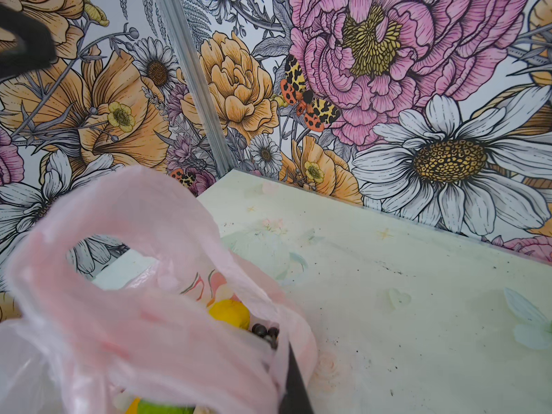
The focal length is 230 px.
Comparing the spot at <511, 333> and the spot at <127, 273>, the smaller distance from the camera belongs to the spot at <511, 333>.
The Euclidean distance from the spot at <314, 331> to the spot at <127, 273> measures 44.6 cm.
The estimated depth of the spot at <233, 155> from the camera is 82.0 cm.
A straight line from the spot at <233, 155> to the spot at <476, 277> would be 70.9 cm long.
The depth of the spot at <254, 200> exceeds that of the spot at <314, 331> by 28.2 cm.
